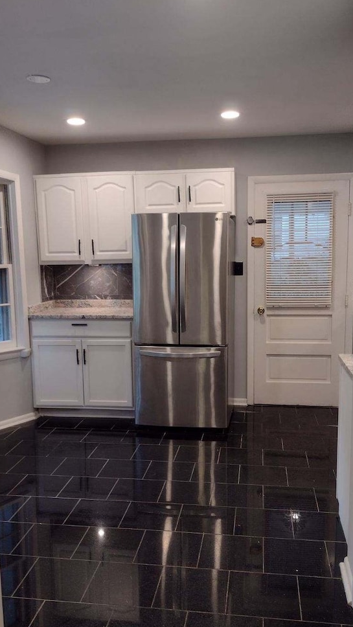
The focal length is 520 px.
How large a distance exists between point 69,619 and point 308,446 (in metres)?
2.34

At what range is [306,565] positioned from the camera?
2.43m

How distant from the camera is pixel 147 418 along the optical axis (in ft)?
14.4

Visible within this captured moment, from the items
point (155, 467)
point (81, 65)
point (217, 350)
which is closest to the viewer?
point (81, 65)

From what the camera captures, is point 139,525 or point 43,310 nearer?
point 139,525

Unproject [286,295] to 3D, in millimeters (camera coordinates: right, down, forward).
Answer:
(1031, -166, 4842)

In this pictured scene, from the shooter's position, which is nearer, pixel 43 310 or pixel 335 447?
pixel 335 447

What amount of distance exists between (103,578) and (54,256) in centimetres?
319

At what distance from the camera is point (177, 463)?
368cm

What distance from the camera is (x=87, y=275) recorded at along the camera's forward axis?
5210mm

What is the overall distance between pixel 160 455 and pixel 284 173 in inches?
108

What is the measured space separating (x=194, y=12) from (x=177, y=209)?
240 cm

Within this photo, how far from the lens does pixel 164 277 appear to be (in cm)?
423

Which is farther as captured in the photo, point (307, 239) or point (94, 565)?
point (307, 239)

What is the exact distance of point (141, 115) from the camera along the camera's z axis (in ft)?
13.0

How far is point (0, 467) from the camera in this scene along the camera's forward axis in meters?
3.66

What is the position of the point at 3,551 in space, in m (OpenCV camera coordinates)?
(-0.87, 1.20, 2.61)

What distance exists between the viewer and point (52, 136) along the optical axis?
474 cm

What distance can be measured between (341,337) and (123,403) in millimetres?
2107

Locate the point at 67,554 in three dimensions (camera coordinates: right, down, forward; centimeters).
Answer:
(-54, 120, 256)

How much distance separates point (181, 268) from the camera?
418 centimetres

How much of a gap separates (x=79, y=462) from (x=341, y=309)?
271 cm

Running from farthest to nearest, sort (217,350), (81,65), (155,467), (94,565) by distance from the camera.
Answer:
1. (217,350)
2. (155,467)
3. (81,65)
4. (94,565)
